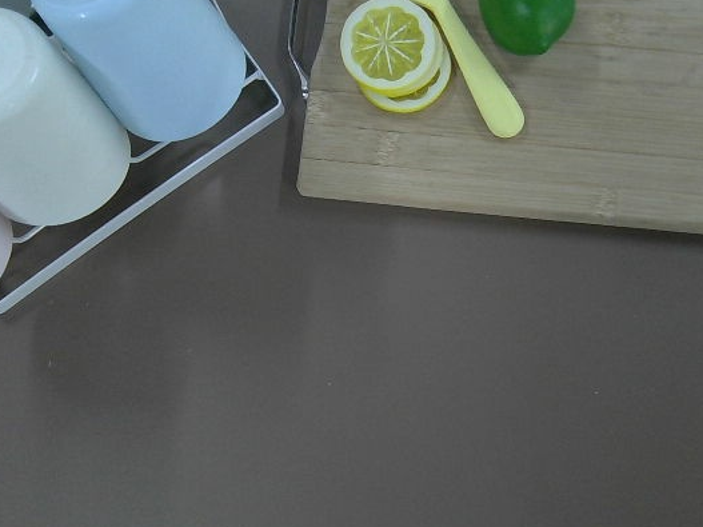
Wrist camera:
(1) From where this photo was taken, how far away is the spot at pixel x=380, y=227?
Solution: Depth: 394 mm.
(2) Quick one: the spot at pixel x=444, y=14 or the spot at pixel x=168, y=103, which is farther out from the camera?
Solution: The spot at pixel x=444, y=14.
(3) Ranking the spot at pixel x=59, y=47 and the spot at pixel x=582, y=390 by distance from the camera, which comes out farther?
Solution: I think the spot at pixel x=582, y=390.
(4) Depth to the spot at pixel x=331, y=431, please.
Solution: It's roughly 377 mm from the lens.
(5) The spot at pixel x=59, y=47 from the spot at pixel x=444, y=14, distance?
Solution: Approximately 227 mm.
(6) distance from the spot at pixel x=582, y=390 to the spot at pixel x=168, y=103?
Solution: Looks like 281 mm.
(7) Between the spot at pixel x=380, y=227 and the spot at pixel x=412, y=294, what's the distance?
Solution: Straight line: 47 mm.
